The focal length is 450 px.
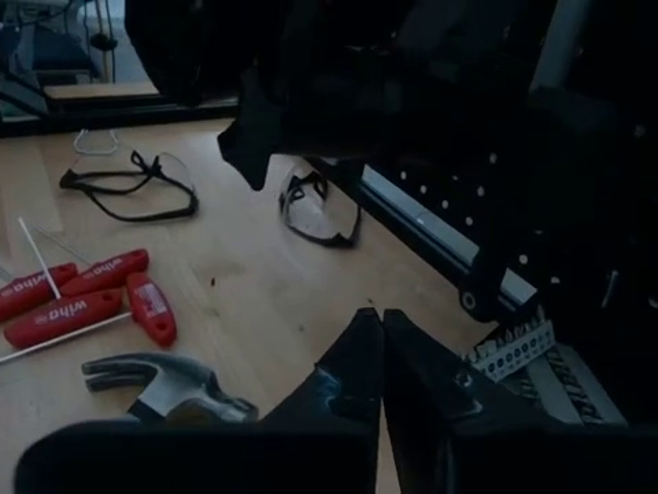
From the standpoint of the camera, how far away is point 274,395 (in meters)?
0.30

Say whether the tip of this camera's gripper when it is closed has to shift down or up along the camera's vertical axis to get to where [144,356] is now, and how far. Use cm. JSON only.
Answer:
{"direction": "down", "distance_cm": 5.1}

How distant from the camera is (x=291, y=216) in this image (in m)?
0.49

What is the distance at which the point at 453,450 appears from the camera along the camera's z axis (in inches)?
2.17

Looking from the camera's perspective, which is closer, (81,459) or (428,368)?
(81,459)

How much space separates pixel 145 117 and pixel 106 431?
26.80 inches

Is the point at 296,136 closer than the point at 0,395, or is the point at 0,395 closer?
the point at 296,136

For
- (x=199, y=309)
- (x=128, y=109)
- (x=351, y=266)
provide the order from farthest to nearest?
(x=128, y=109) → (x=351, y=266) → (x=199, y=309)

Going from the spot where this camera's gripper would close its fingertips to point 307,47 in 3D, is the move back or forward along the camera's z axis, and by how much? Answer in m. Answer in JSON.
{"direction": "forward", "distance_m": 0.085}

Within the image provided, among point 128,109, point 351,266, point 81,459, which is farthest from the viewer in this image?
point 128,109

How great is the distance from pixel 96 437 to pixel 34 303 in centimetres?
35.7

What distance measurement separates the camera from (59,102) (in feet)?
2.04

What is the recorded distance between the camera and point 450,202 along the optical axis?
437 millimetres

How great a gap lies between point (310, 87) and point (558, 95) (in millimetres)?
111

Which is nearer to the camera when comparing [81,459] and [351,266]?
[81,459]

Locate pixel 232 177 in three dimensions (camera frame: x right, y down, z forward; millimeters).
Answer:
(-118, -84, 546)

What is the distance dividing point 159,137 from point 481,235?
443mm

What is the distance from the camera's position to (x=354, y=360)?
7.5 centimetres

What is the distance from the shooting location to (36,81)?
60.6 centimetres

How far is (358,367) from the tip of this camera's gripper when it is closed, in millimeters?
37

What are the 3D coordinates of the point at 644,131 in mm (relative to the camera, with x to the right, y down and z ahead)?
(206, -76, 287)

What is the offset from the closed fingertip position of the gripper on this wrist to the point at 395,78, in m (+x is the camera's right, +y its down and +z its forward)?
(0.021, -0.102, 0.110)

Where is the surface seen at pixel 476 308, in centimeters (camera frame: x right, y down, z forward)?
(11.6, 4.8, 34.8)

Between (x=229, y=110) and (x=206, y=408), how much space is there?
0.53 metres

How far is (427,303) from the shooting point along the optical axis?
40.4 centimetres

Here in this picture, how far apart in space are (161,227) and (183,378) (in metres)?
0.21

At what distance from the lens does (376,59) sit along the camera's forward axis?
21.4 centimetres
